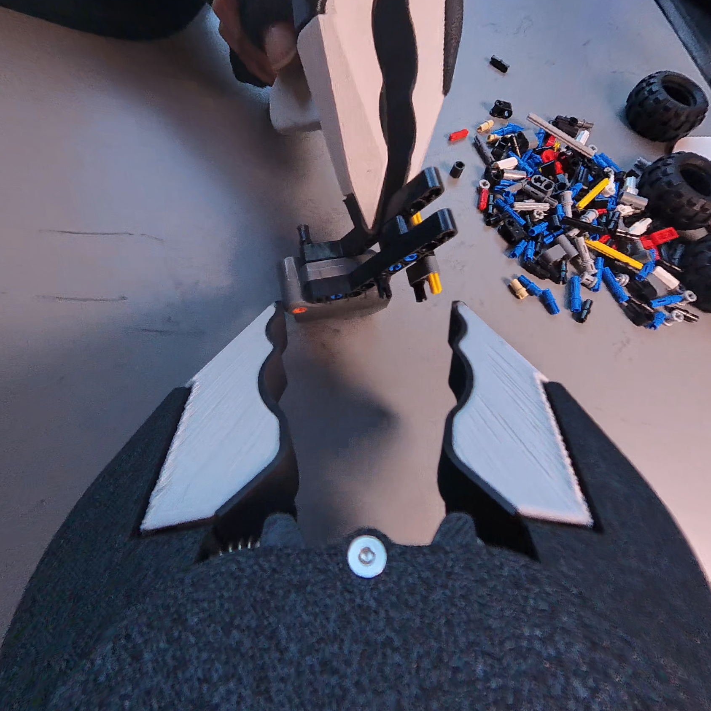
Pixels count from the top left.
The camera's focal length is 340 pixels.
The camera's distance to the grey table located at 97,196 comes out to 18.2 centimetres.
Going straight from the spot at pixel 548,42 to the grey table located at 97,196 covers 37.1 centimetres.
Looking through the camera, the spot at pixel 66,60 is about 20.5 centimetres away.
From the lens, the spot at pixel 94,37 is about 21.4 centimetres away.
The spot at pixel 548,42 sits 27.5 centimetres from the camera.
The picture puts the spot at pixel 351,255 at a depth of 14.4 centimetres.
